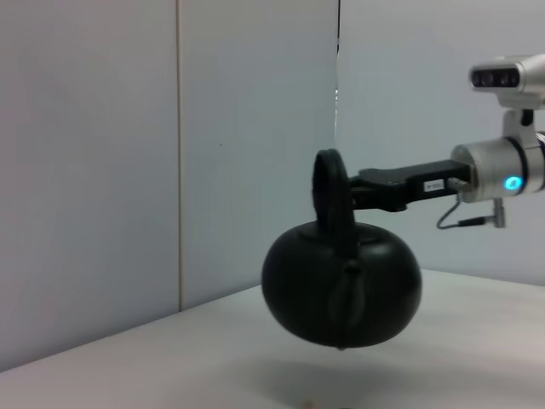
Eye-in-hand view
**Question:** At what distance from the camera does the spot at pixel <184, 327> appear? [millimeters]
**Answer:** The camera is 591mm from the spot at pixel <184, 327>.

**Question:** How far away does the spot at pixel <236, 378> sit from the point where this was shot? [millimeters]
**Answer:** Maybe 460mm.

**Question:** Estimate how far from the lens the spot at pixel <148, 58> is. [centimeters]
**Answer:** That's 57.7cm.

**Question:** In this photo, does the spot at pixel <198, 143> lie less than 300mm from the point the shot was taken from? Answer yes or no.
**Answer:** no

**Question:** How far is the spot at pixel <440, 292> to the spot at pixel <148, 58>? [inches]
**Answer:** I get 19.7in.

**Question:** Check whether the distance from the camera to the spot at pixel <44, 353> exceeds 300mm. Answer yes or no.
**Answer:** yes

